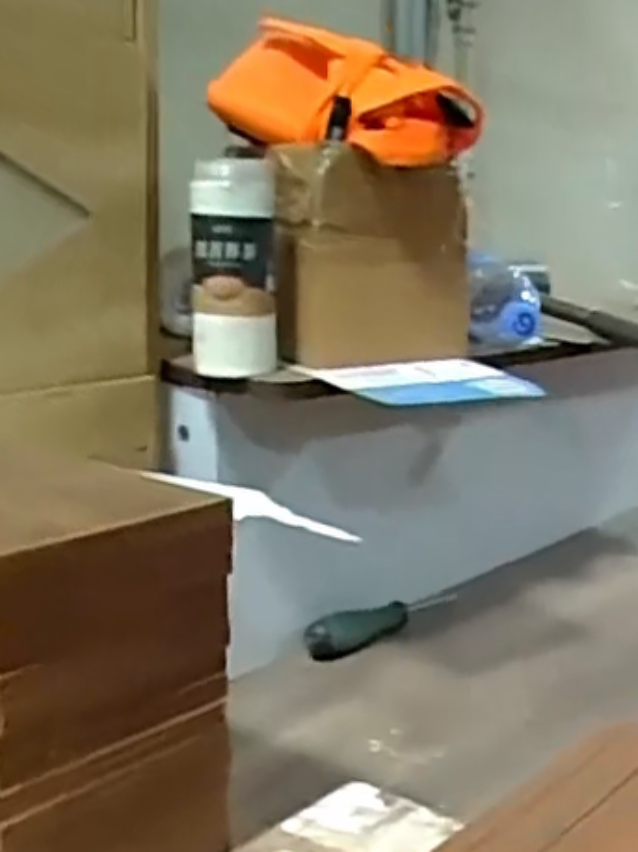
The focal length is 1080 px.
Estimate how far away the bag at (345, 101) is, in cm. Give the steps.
Opposite edges: (211, 80), (478, 141)
Physical span across the view ~ 21.1 cm
Span in pixels = sqrt((478 - 211)**2 + (141 - 80)**2) = 274 px
Distance from the camera = focal length * physical span / span in pixels = 1080 * 21.1 / 274 = 83.2 cm
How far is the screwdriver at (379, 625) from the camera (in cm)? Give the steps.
Opposite edges: (305, 649), (456, 593)
Physical span across the view ~ 14.1 cm
Span in pixels = sqrt((456 - 305)**2 + (649 - 593)**2) = 161 px
Distance from the camera = focal length * physical span / span in pixels = 1080 * 14.1 / 161 = 94.6 cm
